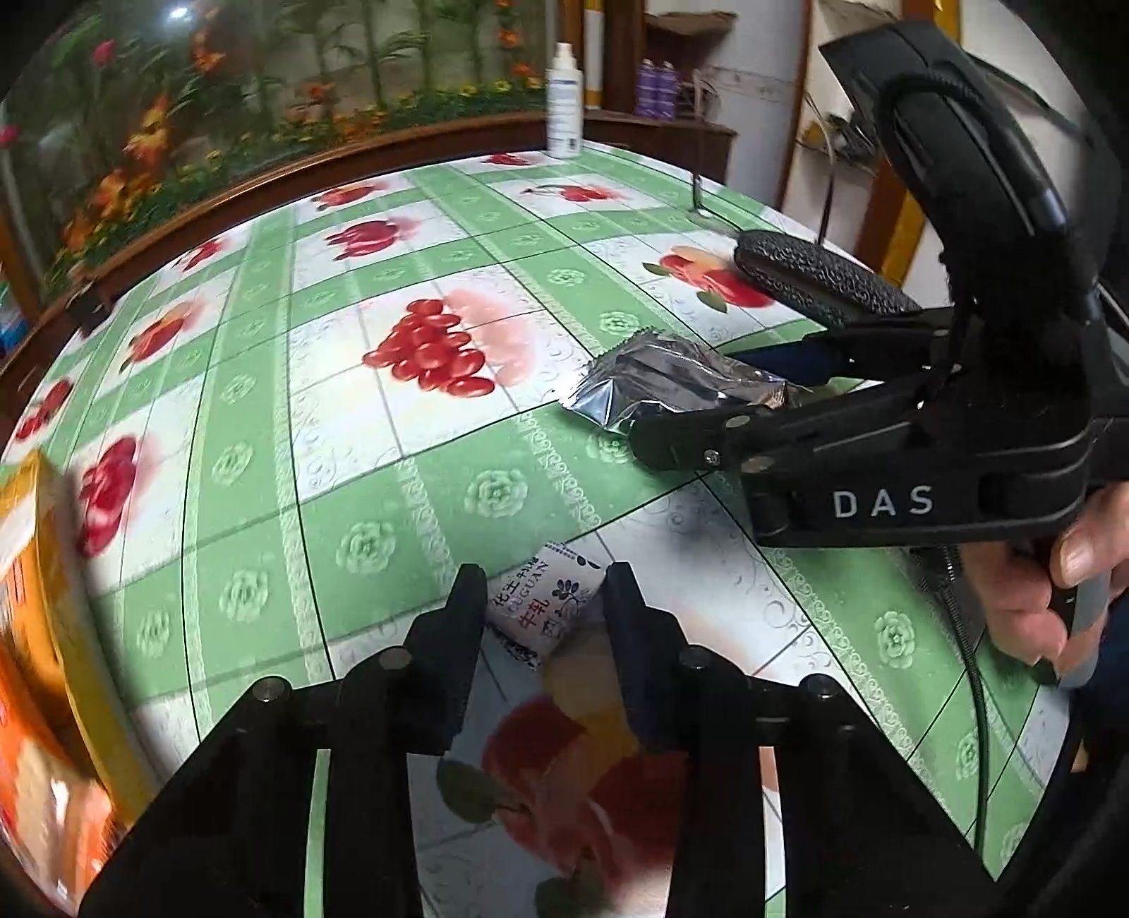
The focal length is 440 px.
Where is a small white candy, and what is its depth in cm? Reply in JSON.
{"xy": [547, 606], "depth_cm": 10.9}
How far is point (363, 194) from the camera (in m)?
0.40
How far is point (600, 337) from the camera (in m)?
0.21
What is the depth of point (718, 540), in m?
0.14
